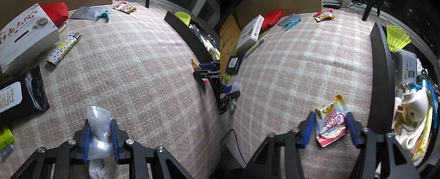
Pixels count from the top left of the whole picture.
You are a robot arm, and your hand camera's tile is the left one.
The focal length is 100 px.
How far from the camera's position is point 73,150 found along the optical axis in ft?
0.211

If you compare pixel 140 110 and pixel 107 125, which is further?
pixel 140 110

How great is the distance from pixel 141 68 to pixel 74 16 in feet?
0.643

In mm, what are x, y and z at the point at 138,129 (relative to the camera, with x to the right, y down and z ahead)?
(37, 51, 121)

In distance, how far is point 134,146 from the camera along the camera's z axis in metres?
0.070

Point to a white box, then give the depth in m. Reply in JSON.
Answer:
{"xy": [26, 37], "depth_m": 0.100}

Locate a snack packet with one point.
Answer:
(124, 7)

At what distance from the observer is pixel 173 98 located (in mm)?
145

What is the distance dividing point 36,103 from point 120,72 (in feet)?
0.409

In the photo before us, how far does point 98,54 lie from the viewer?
15.5 cm

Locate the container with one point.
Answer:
(186, 32)

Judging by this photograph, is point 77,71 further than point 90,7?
No

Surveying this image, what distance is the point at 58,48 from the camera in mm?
142

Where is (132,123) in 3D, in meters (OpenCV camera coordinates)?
(0.029, 0.043, 0.123)

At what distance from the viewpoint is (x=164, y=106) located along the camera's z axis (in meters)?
0.137

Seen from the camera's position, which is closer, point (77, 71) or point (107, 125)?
point (107, 125)

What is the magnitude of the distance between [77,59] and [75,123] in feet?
0.305

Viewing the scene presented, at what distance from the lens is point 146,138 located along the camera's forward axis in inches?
4.65

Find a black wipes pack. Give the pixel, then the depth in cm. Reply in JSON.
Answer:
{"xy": [14, 99], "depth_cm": 9.9}

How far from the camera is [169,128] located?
4.97 inches

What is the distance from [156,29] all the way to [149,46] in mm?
91

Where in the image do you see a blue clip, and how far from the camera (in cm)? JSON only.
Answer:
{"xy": [103, 15], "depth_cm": 19.5}

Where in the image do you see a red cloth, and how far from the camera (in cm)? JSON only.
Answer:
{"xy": [56, 13], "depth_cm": 15.3}
